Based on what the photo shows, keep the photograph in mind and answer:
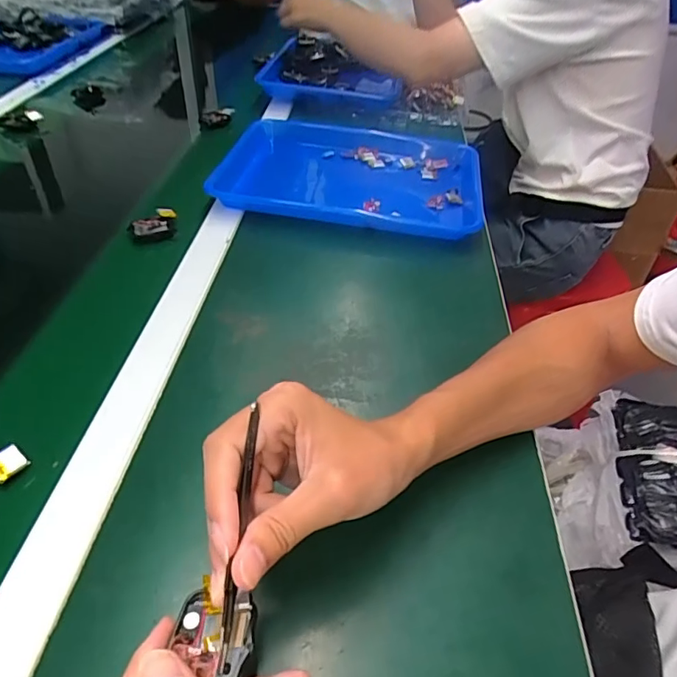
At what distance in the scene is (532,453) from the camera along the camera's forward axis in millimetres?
375

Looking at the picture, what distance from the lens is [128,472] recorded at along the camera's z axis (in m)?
0.351

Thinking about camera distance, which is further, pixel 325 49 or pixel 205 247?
pixel 325 49

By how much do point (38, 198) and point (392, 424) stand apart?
2.287 meters

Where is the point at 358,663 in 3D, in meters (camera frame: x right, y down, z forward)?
(0.011, 0.179, 0.275)

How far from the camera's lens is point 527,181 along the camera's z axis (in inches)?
35.94

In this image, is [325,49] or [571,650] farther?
[325,49]

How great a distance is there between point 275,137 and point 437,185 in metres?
0.251

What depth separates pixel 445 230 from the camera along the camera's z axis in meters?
0.579

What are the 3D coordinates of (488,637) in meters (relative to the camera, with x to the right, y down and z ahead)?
(0.086, 0.171, 0.286)

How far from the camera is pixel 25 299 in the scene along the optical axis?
4.335 feet

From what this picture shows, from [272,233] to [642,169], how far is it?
66.1 centimetres

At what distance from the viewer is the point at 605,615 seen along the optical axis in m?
0.394

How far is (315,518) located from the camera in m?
0.245

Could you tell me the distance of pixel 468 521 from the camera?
33.8cm

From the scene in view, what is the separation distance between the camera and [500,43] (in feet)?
2.428

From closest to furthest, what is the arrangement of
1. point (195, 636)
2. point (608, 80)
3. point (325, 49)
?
point (195, 636)
point (608, 80)
point (325, 49)

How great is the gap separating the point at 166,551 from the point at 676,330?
358 millimetres

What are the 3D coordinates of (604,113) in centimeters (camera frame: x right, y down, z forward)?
(42.6, -36.2, 81.3)

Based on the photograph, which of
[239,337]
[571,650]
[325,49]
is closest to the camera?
[571,650]

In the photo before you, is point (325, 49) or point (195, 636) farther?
point (325, 49)

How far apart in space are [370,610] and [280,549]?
0.310 ft

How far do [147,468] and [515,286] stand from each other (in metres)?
0.819
